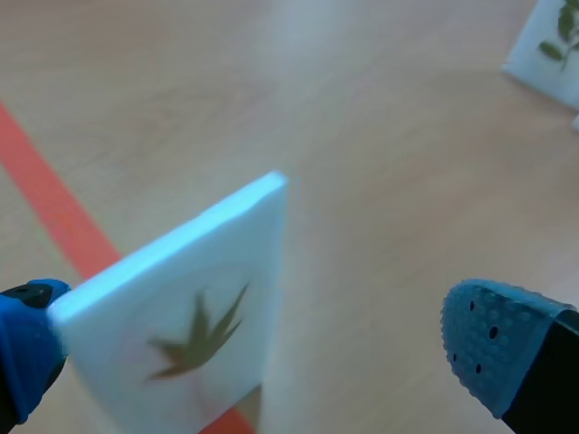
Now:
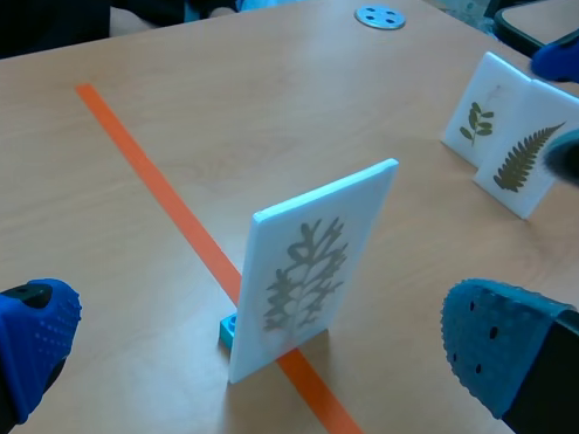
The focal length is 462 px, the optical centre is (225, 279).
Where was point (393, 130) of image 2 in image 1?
[428, 59]
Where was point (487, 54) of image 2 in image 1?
out of view
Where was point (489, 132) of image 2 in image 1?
out of view
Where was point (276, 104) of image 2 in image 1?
[238, 33]
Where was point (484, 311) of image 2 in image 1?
on the gripper
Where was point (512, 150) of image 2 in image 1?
out of view
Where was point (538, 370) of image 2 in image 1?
on the gripper
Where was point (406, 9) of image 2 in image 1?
out of view
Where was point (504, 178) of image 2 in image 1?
out of view
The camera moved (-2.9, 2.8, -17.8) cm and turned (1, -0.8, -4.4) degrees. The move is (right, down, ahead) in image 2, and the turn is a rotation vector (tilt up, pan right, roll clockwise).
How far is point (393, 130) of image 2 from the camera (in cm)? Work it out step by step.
Match in image 1: (428, 59)
Lens distortion: small
Without the rotation = (428, 59) rotated by (-1, 0.8, 4.4) degrees = (450, 84)
Disparity in x = 450 − 393 = 57 px
Pixels from centre = 450 − 225 = 225 px
Depth = (focal length × move right − pixels from centre × move ahead) / disparity = (462 × (-2.9) − 225 × (-17.8)) / 57 = (-1339.8 − (-4005)) / 57 = 2665.2 / 57 = 46.8 cm
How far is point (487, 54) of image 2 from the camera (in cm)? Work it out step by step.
Match in image 1: out of view, so can't triangulate
Depth by eye ≈ 41.8 cm
